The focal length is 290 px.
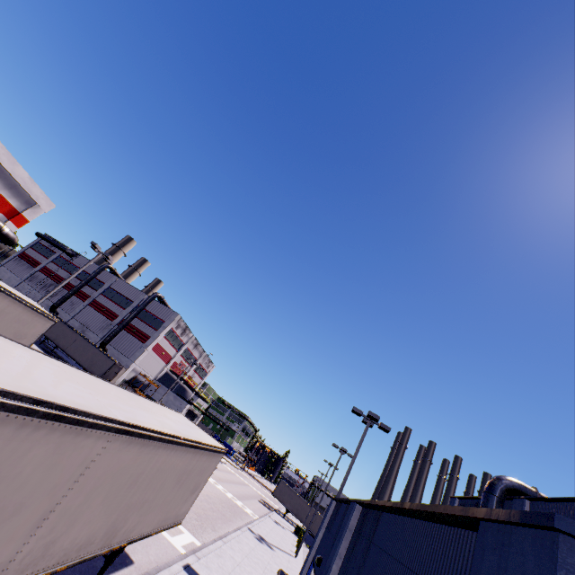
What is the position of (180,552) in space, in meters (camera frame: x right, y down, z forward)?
(-4.69, 11.56, 12.56)

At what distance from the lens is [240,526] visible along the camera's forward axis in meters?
23.5

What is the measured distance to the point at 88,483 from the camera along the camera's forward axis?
5281 millimetres

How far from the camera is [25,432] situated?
12.4ft

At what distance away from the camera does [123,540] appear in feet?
24.1

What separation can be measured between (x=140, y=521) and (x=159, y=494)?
0.69 metres

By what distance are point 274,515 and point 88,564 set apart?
4218cm

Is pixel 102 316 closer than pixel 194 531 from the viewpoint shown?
No

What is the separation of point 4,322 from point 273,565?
21552 mm

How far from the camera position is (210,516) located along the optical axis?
20.7 meters

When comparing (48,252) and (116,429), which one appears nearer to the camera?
(116,429)

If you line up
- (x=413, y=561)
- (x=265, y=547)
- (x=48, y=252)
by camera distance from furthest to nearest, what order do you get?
(x=48, y=252) → (x=265, y=547) → (x=413, y=561)

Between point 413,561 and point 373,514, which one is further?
point 373,514

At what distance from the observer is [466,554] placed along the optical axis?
2.69 meters

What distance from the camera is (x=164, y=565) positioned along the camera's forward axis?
10.6 meters

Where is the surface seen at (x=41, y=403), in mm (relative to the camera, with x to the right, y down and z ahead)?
(-3300, 1563, 3861)

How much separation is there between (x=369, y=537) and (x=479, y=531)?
4.93 meters

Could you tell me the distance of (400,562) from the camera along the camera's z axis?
4000 millimetres

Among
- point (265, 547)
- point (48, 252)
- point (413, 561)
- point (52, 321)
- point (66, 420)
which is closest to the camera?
point (413, 561)

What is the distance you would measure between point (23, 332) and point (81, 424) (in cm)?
1436

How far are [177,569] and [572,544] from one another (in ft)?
44.9

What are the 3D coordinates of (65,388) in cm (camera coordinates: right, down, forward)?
(-389, 177, 503)

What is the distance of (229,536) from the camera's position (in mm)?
18062
